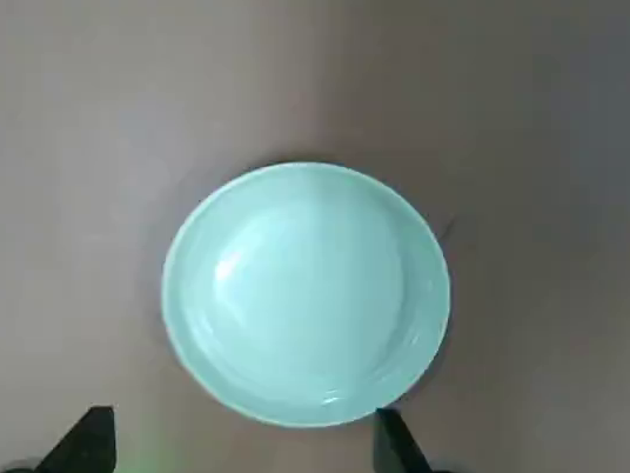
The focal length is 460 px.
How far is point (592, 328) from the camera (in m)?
0.33
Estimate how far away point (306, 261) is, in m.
0.32
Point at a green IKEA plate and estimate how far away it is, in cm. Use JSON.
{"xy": [307, 278], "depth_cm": 32.8}
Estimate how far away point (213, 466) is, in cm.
39.4
